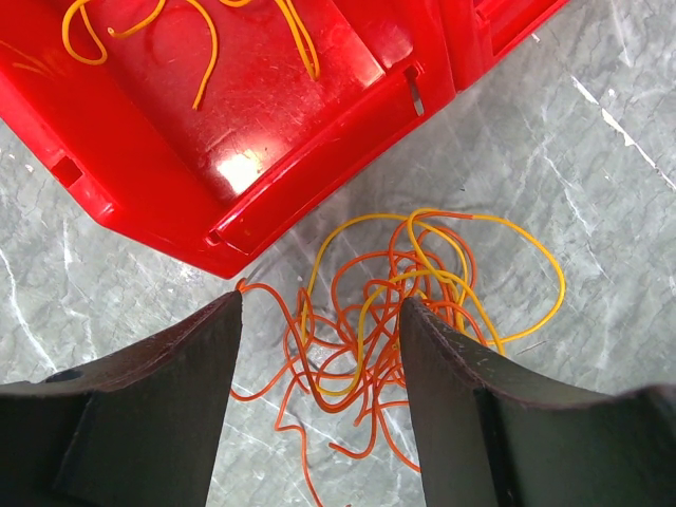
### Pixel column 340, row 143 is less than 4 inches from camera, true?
no

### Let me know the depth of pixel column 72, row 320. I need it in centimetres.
It's roughly 20.8 centimetres from the lens.

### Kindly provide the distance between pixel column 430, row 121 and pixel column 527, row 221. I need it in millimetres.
Around 69 millimetres.

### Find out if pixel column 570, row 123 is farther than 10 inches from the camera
no

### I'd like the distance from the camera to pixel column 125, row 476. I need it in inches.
Around 2.8 inches.

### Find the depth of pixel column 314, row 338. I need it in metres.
Somewhere near 0.212 metres.

